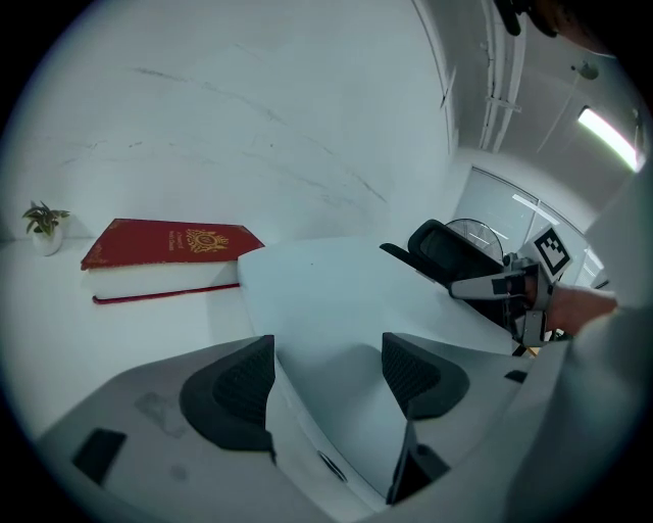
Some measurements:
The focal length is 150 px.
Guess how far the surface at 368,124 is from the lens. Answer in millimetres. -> About 441 millimetres.
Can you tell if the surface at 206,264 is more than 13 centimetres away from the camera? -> Yes.
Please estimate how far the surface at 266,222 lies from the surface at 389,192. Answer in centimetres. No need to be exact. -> Just about 69 centimetres.
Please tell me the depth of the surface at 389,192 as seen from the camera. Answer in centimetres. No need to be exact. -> 79 centimetres or so.
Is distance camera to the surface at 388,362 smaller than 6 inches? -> Yes.
